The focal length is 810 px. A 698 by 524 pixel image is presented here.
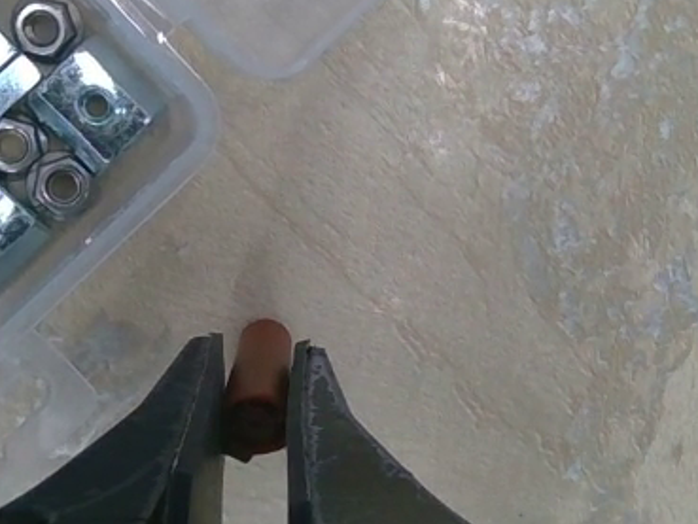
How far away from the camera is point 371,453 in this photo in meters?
0.096

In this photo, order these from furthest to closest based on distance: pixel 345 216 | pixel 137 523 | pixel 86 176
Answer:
pixel 345 216
pixel 86 176
pixel 137 523

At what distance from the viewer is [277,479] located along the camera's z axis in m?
0.176

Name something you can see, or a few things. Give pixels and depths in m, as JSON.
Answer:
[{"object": "small red-brown cap", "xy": [260, 398], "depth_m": 0.130}]

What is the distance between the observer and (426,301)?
178mm

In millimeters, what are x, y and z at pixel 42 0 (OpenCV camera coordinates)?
(-55, -46, 140)

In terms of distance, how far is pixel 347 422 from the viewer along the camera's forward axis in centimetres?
10.5

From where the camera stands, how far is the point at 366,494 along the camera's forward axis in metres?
0.082

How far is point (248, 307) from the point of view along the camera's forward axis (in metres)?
0.169

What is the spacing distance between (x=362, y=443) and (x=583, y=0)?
121 mm

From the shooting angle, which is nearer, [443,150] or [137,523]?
[137,523]

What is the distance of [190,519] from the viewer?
3.45 inches

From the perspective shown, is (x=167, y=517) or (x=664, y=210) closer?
(x=167, y=517)

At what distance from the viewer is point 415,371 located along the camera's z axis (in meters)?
0.180

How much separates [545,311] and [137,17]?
11.0 cm

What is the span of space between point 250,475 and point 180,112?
78 millimetres

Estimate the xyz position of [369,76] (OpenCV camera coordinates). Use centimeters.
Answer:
(0.4, -3.8, 16.7)

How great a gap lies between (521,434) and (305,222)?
0.233 ft
